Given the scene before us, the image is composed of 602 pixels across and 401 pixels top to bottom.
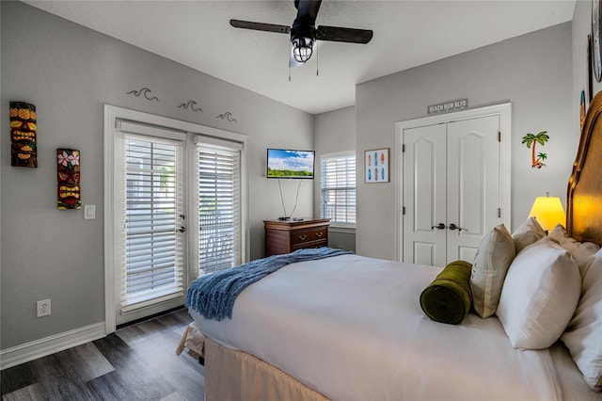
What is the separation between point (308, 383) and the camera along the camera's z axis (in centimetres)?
124

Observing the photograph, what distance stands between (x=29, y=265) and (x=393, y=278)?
2840 millimetres

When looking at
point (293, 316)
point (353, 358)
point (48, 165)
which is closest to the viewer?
point (353, 358)

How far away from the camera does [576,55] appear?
235 centimetres

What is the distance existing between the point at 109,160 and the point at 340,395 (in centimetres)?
279

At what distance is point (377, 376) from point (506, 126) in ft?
9.54

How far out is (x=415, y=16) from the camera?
244 cm

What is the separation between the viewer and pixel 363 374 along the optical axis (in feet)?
3.54

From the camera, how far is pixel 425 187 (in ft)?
11.0

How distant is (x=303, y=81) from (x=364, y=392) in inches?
141

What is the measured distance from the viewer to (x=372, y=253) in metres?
3.77

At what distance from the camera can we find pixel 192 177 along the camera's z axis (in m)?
3.36

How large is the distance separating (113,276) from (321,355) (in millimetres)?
2436

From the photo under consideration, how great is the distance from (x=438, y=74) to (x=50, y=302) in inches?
176

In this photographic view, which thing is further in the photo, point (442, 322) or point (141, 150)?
point (141, 150)

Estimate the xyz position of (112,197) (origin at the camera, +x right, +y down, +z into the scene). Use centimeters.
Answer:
(-183, -3, 270)

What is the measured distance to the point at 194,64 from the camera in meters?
3.29

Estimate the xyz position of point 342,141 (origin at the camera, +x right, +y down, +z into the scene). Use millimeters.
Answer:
(726, -1020, 4840)

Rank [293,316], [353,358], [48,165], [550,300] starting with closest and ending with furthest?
[550,300] < [353,358] < [293,316] < [48,165]

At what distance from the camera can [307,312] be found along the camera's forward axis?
1351 millimetres

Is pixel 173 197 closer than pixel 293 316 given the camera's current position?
No

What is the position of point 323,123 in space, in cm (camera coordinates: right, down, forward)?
(40, -140, 511)
